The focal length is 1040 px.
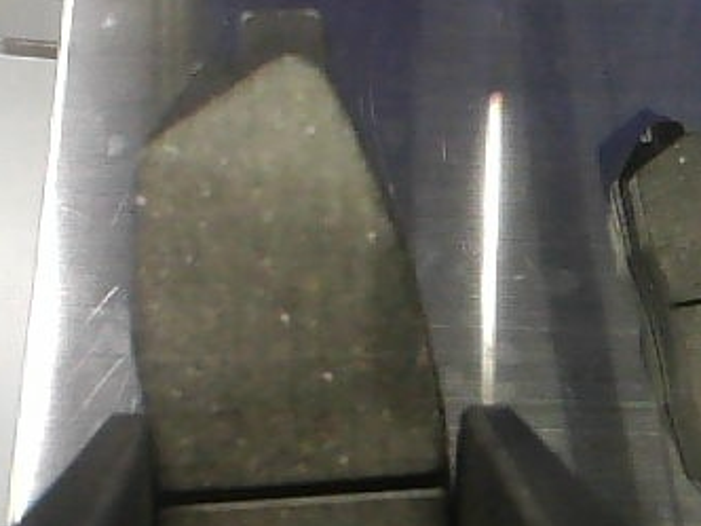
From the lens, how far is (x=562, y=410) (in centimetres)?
28.3

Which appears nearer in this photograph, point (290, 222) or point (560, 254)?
point (290, 222)

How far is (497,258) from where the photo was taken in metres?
0.295

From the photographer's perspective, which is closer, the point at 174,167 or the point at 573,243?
the point at 174,167

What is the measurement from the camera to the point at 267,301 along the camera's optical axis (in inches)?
4.74

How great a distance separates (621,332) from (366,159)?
0.611ft

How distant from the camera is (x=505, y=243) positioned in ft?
0.975

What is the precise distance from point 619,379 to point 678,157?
66 mm

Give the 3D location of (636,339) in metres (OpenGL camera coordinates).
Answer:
(0.078, -0.021, -0.291)

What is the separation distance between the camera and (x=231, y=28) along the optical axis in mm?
315

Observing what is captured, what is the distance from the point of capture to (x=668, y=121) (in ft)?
1.021

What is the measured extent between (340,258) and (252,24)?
35 mm

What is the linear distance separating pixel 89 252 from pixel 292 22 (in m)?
0.171

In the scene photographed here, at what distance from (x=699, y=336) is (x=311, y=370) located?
18.9cm

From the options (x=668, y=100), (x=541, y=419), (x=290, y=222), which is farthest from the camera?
(x=668, y=100)

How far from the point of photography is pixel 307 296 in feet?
0.396

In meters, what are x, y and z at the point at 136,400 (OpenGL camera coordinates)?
(-0.057, -0.036, -0.275)

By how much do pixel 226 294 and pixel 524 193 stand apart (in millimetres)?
195

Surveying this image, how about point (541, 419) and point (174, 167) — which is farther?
point (541, 419)

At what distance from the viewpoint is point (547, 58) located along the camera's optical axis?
1.047 feet

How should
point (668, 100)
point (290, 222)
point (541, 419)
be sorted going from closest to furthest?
point (290, 222) < point (541, 419) < point (668, 100)

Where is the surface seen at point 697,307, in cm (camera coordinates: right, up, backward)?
(9.2, -1.2, -28.5)

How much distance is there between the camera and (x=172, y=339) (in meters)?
0.119
